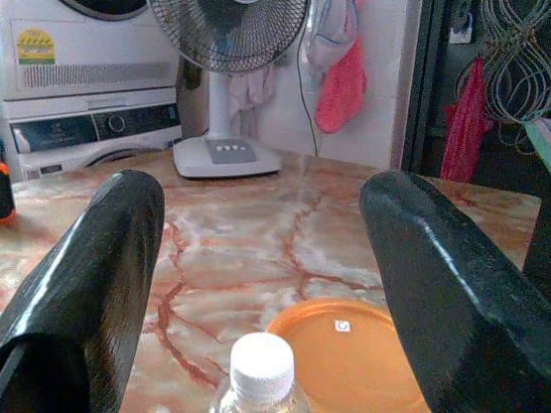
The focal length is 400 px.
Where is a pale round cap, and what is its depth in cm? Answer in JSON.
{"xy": [263, 365], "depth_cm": 18.4}
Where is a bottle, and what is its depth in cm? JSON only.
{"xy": [260, 385], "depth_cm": 18.0}
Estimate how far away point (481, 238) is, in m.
0.07
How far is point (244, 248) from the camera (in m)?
0.55
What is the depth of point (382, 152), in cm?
104.8
